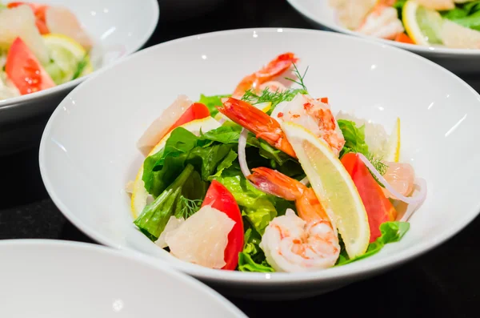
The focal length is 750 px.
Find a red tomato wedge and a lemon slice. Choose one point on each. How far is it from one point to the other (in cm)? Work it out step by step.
Red tomato wedge: at (233, 213), depth ≈ 37.6 cm
Lemon slice: at (331, 187), depth ≈ 38.0 cm
Difference across the image ≈ 5.1 cm
Depth difference = 38.0 − 37.6 = 0.4 cm
Total distance = √(difference across the image² + depth difference²) = √(5.1² + 0.4²) = 5.1 cm
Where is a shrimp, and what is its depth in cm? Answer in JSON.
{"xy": [287, 111], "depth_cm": 40.1}
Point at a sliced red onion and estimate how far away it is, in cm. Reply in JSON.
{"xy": [392, 189], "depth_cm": 38.9}
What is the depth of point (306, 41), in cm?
48.8
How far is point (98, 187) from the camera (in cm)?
39.3
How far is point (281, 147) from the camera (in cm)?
38.7
